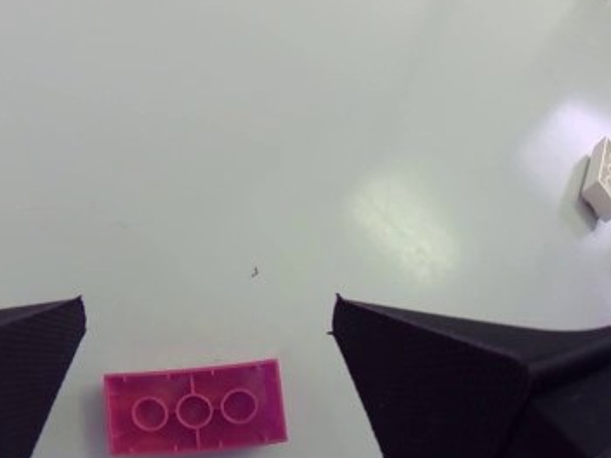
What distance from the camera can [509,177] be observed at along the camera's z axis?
226 millimetres

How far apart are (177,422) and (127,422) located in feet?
0.060

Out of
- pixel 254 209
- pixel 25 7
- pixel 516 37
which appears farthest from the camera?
pixel 516 37

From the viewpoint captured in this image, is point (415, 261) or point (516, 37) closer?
point (415, 261)

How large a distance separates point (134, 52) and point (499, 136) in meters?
0.240

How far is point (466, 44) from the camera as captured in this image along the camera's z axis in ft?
0.892

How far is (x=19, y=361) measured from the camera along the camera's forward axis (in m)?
0.062

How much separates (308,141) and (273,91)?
38 mm

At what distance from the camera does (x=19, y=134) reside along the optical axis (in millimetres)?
170

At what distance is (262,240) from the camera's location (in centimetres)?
17.7

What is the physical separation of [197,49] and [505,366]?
0.227 m

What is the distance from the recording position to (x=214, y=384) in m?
0.133

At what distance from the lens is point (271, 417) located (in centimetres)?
13.1

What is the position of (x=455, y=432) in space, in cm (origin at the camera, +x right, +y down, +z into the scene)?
(3.0, 3.7, 6.3)

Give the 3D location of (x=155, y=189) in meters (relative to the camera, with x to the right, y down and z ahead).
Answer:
(-0.070, -0.018, 0.175)

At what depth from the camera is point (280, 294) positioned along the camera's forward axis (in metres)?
0.170

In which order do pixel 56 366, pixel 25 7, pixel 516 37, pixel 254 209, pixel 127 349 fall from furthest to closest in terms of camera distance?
pixel 516 37, pixel 25 7, pixel 254 209, pixel 127 349, pixel 56 366

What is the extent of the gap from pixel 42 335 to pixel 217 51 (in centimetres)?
19.7

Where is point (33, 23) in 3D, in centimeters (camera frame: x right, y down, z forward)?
(-18.5, -14.9, 20.3)

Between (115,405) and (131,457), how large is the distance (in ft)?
0.102

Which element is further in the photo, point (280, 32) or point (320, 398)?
point (280, 32)

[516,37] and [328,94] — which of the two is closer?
[328,94]

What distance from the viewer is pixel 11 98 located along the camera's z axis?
0.177 metres
